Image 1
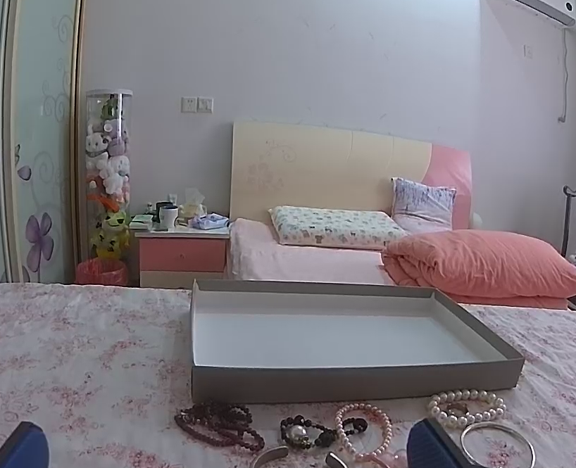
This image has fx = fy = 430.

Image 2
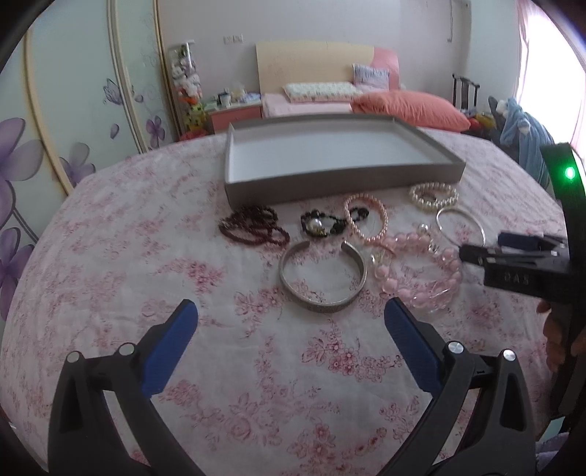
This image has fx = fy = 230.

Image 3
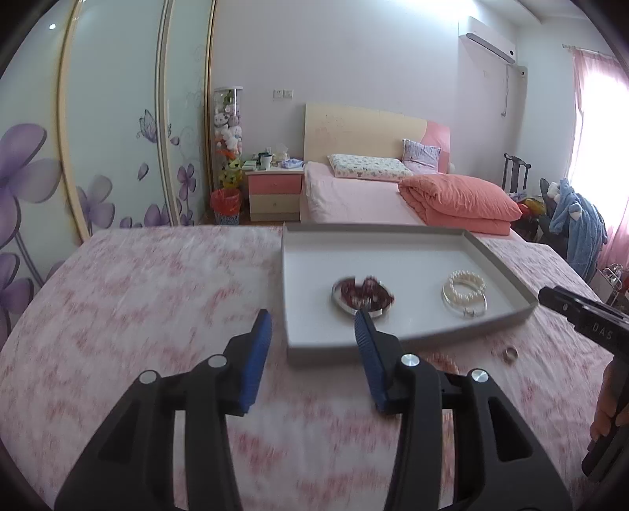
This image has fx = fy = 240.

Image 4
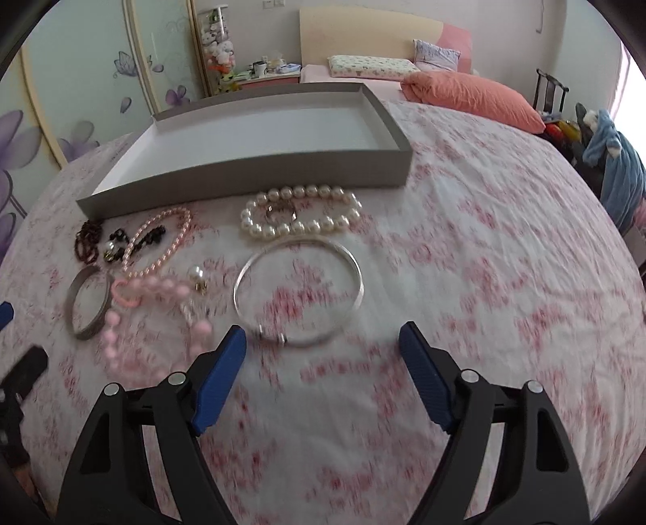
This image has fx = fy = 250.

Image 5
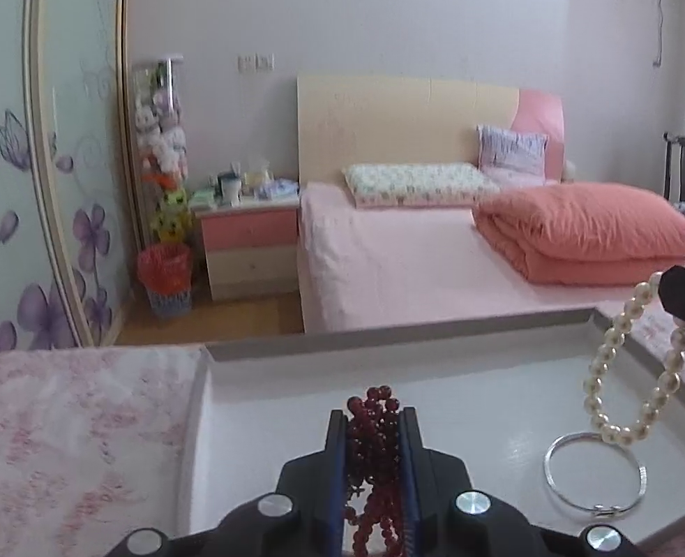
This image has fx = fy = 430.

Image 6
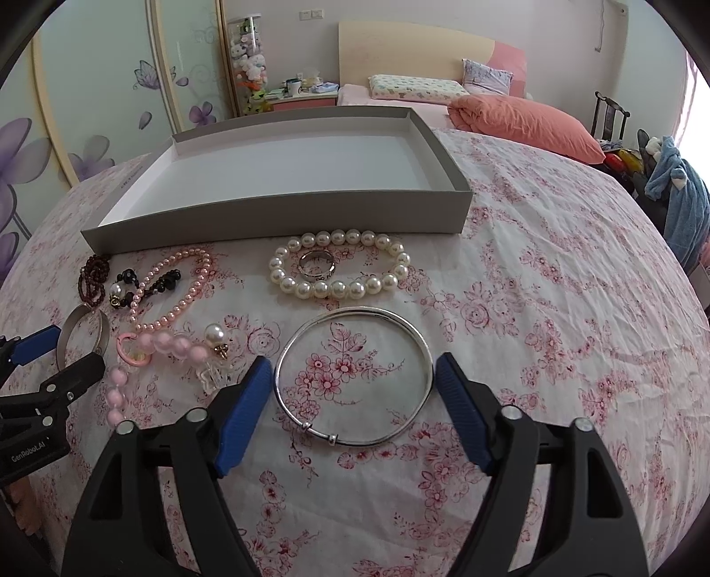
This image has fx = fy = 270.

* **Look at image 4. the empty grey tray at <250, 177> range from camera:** 0.17 m.
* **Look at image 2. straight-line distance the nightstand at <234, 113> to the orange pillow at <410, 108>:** 1.37 m.
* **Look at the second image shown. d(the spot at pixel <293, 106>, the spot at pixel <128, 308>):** 1.71 m.
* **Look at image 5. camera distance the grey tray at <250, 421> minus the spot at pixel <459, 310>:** -0.76 m.
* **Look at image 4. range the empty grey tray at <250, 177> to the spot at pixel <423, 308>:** 0.14 m.
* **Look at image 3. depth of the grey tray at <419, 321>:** 0.24 m.
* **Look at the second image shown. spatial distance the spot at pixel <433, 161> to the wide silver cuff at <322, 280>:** 0.29 m.
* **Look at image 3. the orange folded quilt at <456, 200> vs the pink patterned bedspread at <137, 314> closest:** The pink patterned bedspread.
